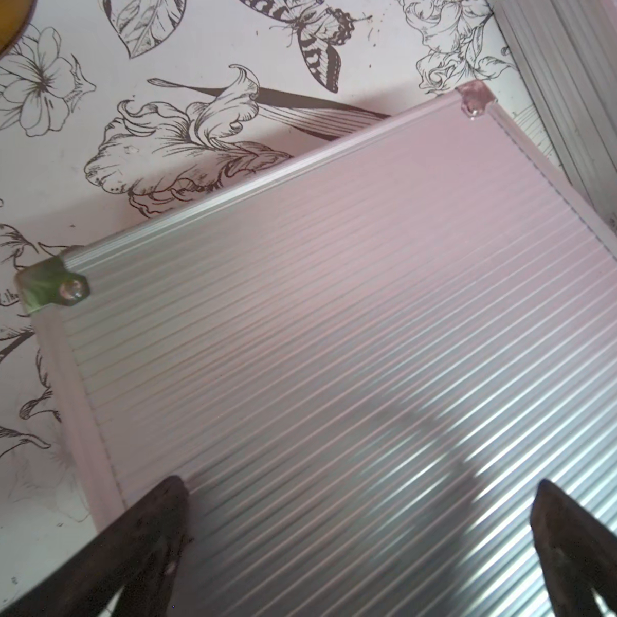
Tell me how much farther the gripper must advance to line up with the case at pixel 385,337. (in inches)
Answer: 1.7 inches.
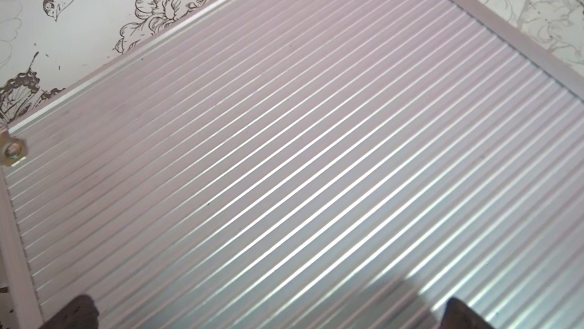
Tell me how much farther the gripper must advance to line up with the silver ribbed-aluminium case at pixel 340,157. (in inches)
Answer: 1.7 inches.
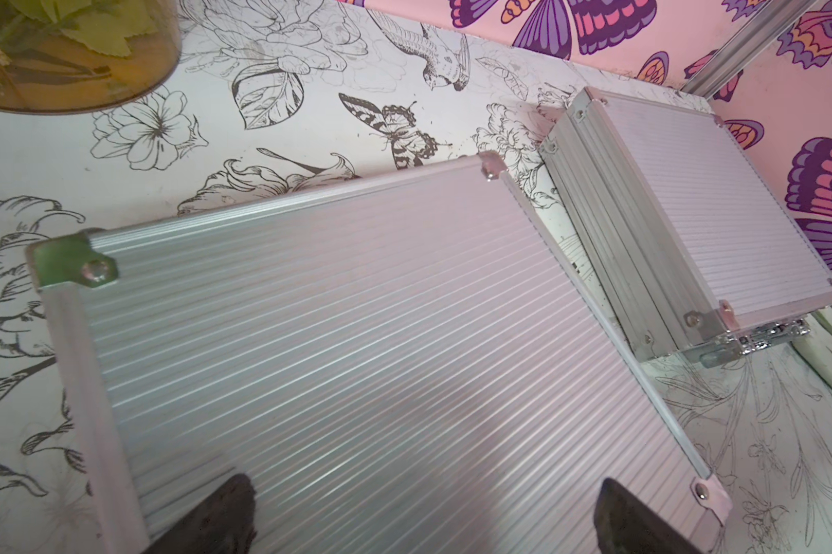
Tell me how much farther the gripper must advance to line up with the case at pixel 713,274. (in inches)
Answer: 6.2 inches.
